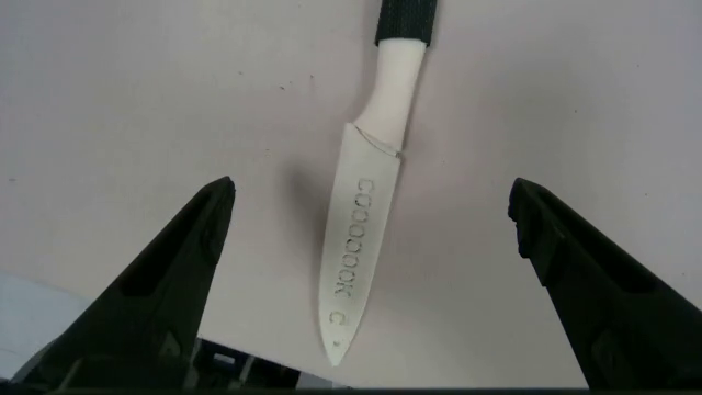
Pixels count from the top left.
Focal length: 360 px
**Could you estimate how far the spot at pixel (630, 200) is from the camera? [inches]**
The camera is 5.8 in from the spot at pixel (630, 200).

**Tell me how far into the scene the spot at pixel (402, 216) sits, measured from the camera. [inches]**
5.9 in, roughly.

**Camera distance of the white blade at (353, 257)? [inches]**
Around 5.9 in.

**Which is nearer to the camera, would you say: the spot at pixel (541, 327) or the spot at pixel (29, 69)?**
That would be the spot at pixel (29, 69).

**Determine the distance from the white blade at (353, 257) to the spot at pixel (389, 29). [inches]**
I get 3.6 in.

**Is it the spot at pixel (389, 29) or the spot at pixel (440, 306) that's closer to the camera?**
Should be the spot at pixel (389, 29).

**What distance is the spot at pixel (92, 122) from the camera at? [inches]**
Looks like 5.5 in.

